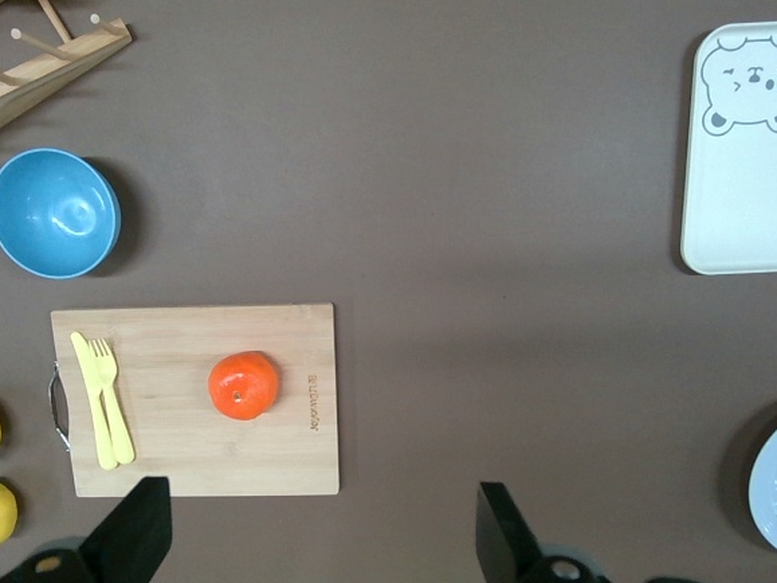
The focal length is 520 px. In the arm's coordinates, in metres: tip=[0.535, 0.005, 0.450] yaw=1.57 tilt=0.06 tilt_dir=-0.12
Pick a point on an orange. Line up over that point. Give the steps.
Orange: pixel (243, 380)
Spot straight below the gripper: (351, 309)
Offset right in the picture ≈ -0.116 m
Offset up in the picture ≈ -0.066 m
Picture right, in the arm's axes = (cos(yaw), sin(yaw)) = (cos(1.57), sin(1.57)) = (0.001, 1.000)
Picture up, in the arm's axes = (-sin(yaw), cos(yaw)) = (-1.000, 0.001)
Move = offset right × picture right + offset up × picture up = -0.116 × (0.001, 1.000) + (-0.066) × (-1.000, 0.001) = (0.066, -0.116) m
New position = tip + move = (0.535, 0.005) + (0.066, -0.116) = (0.601, -0.111) m
Distance to move = √(0.066² + (-0.116)²) = 0.133 m
Lined up before the move (within 0.02 m)? 0.133 ≥ 0.02, so no
